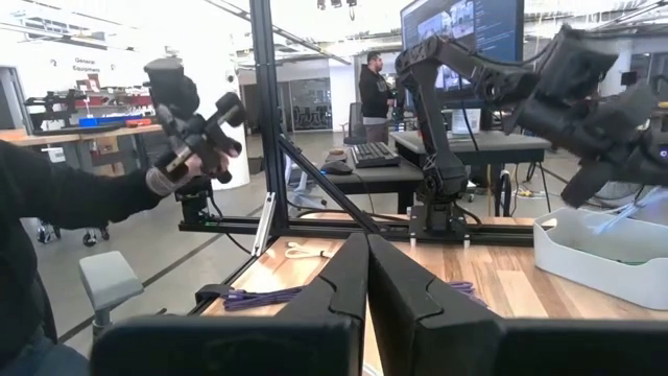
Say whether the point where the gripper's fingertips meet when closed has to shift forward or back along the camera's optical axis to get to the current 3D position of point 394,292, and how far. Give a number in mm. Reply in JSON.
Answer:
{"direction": "back", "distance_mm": 37}

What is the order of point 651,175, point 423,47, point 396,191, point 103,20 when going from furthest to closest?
point 103,20
point 396,191
point 423,47
point 651,175

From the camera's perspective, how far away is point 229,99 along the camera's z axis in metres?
0.581

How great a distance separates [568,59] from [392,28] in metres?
4.818

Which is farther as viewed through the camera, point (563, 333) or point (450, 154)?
point (450, 154)

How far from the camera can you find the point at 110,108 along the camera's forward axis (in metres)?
3.542

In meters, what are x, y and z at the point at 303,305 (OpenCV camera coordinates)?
(-0.006, 0.021, 0.062)

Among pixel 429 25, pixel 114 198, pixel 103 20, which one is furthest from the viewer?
pixel 103 20

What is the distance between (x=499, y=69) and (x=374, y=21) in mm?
4755

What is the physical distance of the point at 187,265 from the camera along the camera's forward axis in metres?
2.531

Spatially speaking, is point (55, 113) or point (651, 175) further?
point (55, 113)

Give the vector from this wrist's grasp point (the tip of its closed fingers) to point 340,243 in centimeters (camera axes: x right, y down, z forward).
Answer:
(0.3, 9.7, 63.0)

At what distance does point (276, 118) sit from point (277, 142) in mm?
52

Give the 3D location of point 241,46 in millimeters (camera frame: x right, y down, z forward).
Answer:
(-1153, -1785, 4227)

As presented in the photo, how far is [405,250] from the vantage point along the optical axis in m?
0.694

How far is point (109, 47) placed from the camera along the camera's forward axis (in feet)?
13.818

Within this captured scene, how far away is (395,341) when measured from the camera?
7.3cm

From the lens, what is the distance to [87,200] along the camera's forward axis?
1.992 ft

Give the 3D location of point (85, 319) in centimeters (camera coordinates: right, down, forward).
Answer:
(-139.6, 72.1, 189.6)

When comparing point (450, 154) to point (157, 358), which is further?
point (450, 154)

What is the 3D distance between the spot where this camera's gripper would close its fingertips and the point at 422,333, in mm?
52

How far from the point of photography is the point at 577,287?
1.748ft

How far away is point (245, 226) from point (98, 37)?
4714mm

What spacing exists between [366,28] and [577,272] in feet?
15.956

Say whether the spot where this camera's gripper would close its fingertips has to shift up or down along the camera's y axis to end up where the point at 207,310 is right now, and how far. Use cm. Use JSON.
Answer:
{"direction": "down", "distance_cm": 16.6}

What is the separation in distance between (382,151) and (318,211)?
486 mm

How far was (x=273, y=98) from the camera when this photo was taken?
73.5 centimetres
